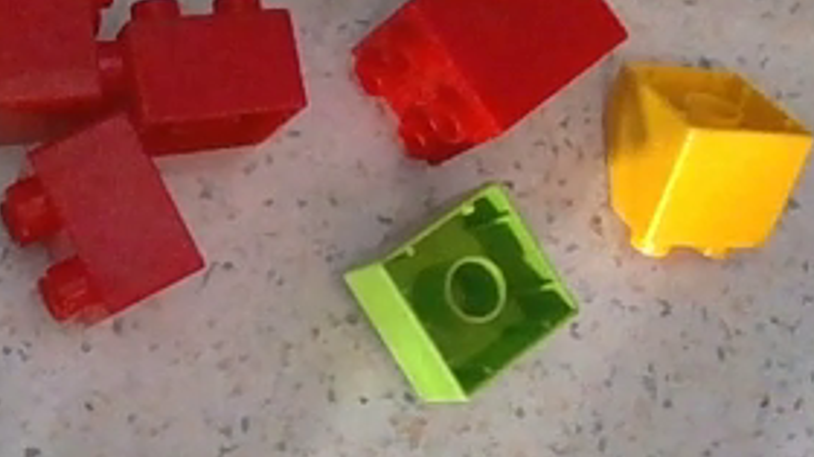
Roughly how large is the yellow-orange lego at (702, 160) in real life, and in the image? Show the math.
Physical span ≈ 4.0 cm
Edges: (609, 160), (803, 160)
Apparent span = 803 - 609 = 194 px
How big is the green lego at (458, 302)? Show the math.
Physical span ≈ 3.7 cm
Edges: (387, 348), (542, 250)
Apparent span = √((542 - 387)² + (348 - 250)²) = 183 px
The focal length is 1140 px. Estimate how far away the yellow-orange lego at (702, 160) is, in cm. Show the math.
Distance = focal length × physical span / apparent span = 1140 × 4.0 / 194 = 23.5 cm
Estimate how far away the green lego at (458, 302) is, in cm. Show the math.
Distance = focal length × physical span / apparent span = 1140 × 3.7 / 183 = 23.0 cm
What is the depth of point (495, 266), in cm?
23.0
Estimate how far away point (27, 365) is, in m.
0.216
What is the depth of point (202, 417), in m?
0.223
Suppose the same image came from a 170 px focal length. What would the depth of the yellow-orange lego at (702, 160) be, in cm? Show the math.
Distance = focal length × physical span / apparent span = 170 × 4.0 / 194 = 3.5 cm
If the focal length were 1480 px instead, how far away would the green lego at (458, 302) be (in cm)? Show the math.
Distance = focal length × physical span / apparent span = 1480 × 3.7 / 183 = 29.9 cm
